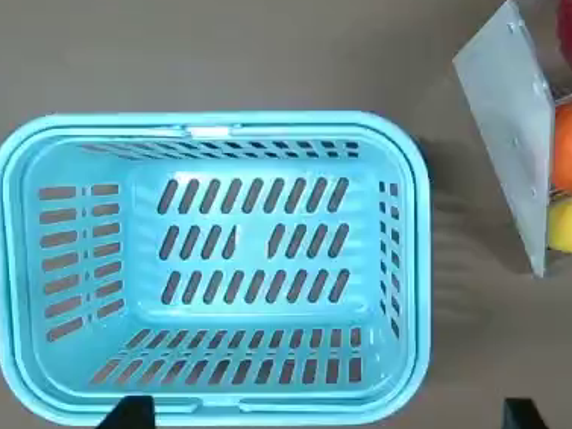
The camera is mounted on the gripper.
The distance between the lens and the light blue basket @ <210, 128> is 0.440 m.
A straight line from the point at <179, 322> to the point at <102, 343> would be 0.091 m long.
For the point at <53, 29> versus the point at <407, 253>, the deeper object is the point at <53, 29>.
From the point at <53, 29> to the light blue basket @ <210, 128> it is 0.289 m.
